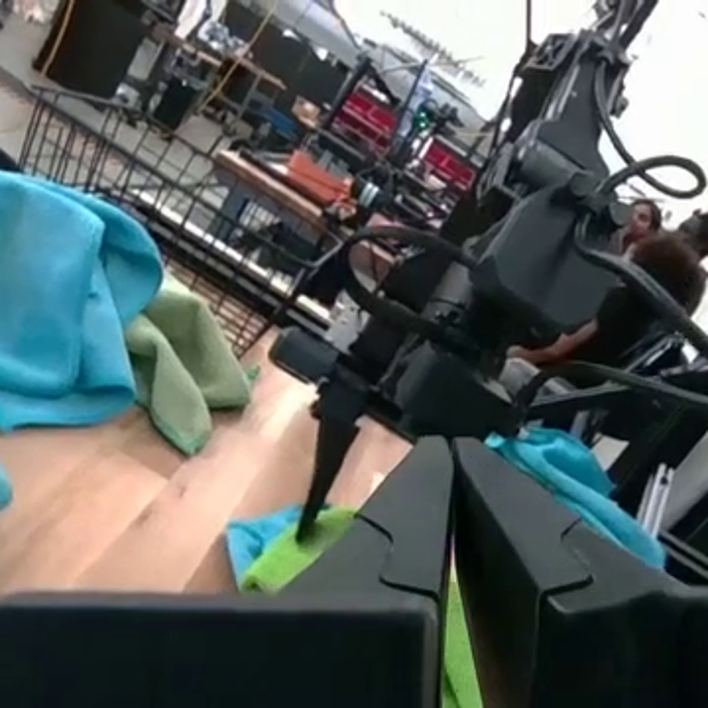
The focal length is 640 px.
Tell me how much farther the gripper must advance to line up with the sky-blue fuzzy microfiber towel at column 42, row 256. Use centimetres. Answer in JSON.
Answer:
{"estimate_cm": 29.5}
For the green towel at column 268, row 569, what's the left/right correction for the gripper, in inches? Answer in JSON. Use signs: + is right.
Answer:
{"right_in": -3.1}
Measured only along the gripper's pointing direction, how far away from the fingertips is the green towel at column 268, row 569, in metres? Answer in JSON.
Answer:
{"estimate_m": 0.181}
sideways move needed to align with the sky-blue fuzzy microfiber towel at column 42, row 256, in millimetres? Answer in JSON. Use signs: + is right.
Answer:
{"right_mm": -232}
